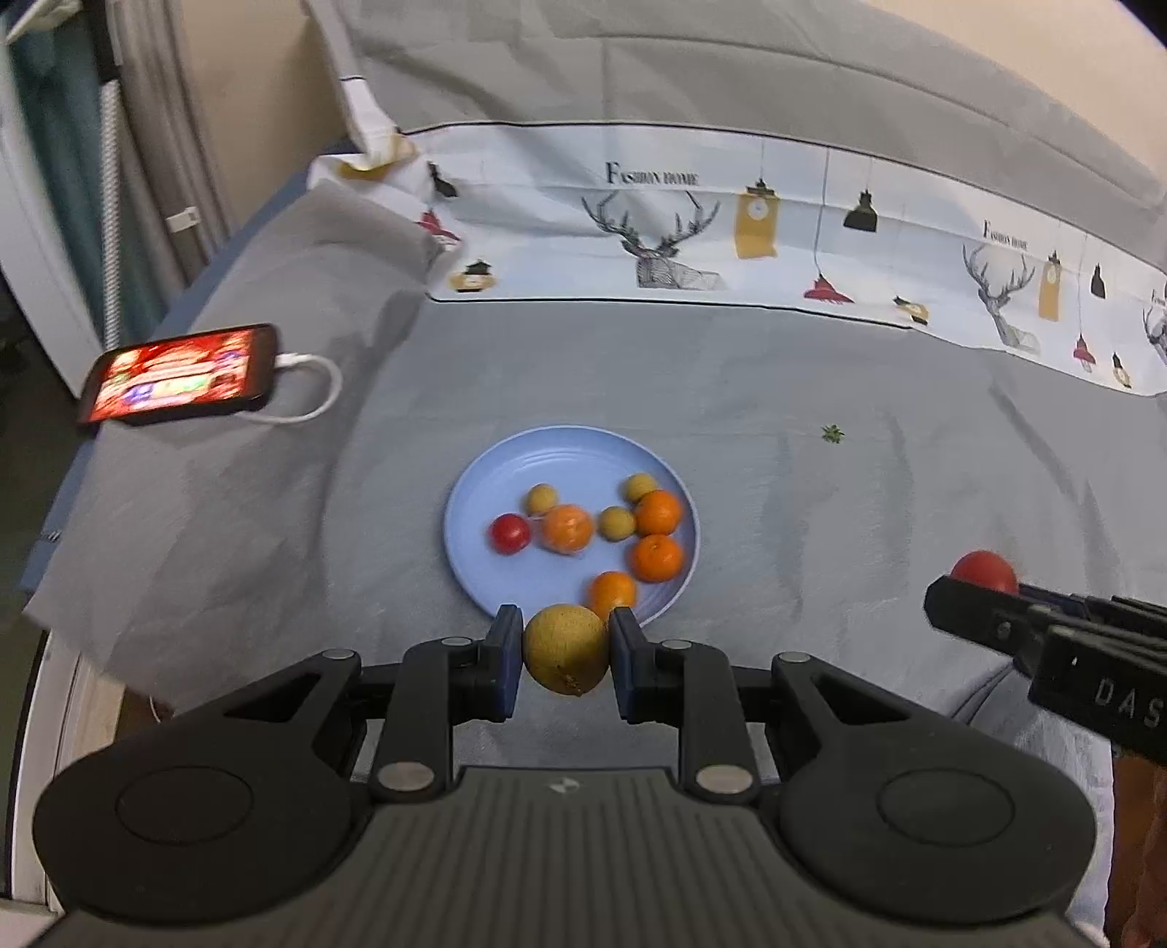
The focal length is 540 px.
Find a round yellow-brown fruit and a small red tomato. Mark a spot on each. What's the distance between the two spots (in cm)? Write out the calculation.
Round yellow-brown fruit: pixel (566, 650), depth: about 12.7 cm
Small red tomato: pixel (510, 534), depth: about 41.2 cm
Gap across the image: about 4.4 cm
Depth gap = 41.2 - 12.7 = 28.5 cm
Straight-line distance = sqrt(gap across the image^2 + depth gap^2) = sqrt(4.4^2 + 28.5^2) = 28.8 cm
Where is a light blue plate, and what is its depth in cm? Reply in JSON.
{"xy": [511, 467], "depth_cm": 46.5}
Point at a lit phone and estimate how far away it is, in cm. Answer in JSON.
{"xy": [179, 374], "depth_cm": 29.8}
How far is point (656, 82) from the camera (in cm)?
53.8
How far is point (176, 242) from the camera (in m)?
0.645
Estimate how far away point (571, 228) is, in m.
0.671
